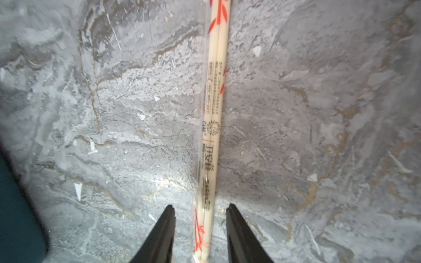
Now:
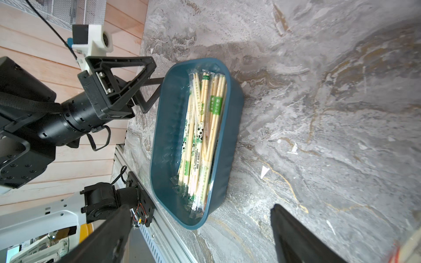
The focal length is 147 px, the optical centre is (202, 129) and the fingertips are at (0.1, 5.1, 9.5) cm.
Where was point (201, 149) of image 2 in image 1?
out of view
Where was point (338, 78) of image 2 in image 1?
[92, 36]
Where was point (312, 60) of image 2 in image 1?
[59, 16]
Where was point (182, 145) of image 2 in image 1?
out of view
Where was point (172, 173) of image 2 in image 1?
out of view
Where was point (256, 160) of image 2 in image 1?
[65, 179]
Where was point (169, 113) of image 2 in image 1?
out of view
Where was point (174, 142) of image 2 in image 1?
out of view
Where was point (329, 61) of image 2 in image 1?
[76, 14]
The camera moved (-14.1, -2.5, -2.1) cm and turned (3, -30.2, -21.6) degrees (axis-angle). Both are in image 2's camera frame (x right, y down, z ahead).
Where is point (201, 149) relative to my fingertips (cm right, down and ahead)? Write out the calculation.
Match in image 1: out of view, so can't triangulate
Depth ≈ 25.7 cm
Right of the camera ≈ -0.1 cm
Down from the camera ≈ 3.2 cm
Offset = (right, down, depth) - fingertips = (-0.1, 3.2, 25.7) - (0.1, 5.1, 9.5) = (-0.2, -1.9, 16.2) cm
If I closed now, would that point be between the fingertips? no
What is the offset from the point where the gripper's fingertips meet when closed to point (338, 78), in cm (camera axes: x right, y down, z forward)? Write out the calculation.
Match in image 1: (92, 36)
Lens distortion: small
Corrected for the turn = (92, 36) rotated by (-3, 30.2, 21.6) degrees = (216, 44)
Shift in x = 216 - 338 = -122 px
Pixels from centre = 216 - 202 = 14 px
Depth = (focal length × move right - pixels from centre × move ahead) / shift = (147 × (-14.1) - 14 × (-2.1)) / (-122) = (-2072.7 - (-29.4)) / (-122) = -2043.3 / (-122) = 16.7 cm
Right of the camera ≈ 15.5 cm
Down from the camera ≈ -5.4 cm
Offset = (right, down, depth) - fingertips = (15.5, -5.4, 16.7) - (0.1, 5.1, 9.5) = (15.4, -10.5, 7.2) cm
If I closed now, would that point be between the fingertips? no
